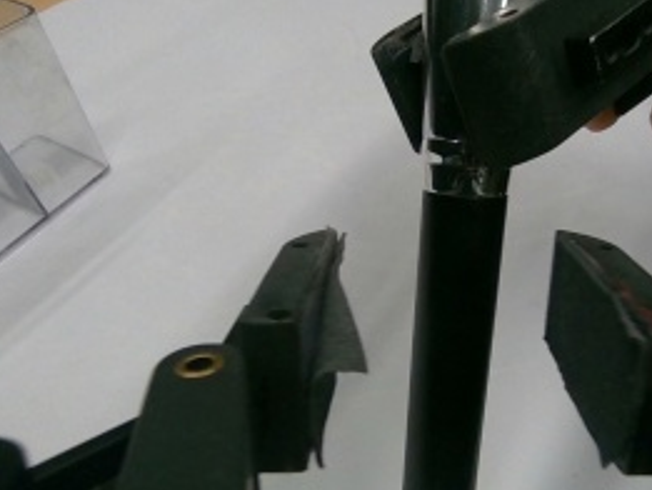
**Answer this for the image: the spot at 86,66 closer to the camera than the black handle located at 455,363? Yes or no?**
no

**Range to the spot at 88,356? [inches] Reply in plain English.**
The distance from the camera to the spot at 88,356 is 9.1 in.

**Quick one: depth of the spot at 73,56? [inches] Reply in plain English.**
The spot at 73,56 sits 14.9 in from the camera.

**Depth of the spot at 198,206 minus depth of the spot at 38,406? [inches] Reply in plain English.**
How much farther the spot at 198,206 is than the spot at 38,406 from the camera: 2.5 in.

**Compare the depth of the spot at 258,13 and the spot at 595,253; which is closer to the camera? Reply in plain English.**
The spot at 258,13 and the spot at 595,253 differ in depth, and the closer of them is the spot at 595,253.

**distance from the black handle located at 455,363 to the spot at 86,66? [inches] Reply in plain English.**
The estimated distance from the spot at 86,66 to the black handle located at 455,363 is 13.7 in.

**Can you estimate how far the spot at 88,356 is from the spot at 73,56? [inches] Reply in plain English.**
The estimated distance from the spot at 88,356 to the spot at 73,56 is 9.3 in.

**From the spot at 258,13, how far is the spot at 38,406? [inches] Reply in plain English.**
Between the spot at 258,13 and the spot at 38,406, the distance is 12.0 in.

